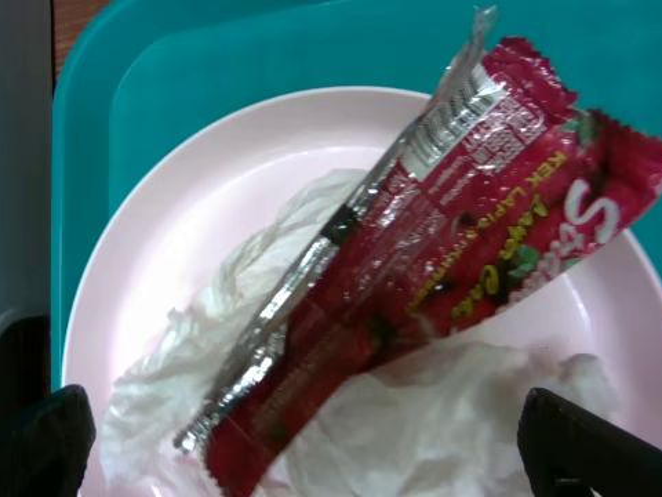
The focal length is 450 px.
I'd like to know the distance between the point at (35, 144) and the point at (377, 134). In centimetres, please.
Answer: 14.1
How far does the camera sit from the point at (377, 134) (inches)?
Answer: 5.7
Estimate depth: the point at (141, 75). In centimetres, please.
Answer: 17.5
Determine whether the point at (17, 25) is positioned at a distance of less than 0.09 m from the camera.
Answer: no
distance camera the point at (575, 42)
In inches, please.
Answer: 5.9
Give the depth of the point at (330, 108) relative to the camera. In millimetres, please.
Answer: 142
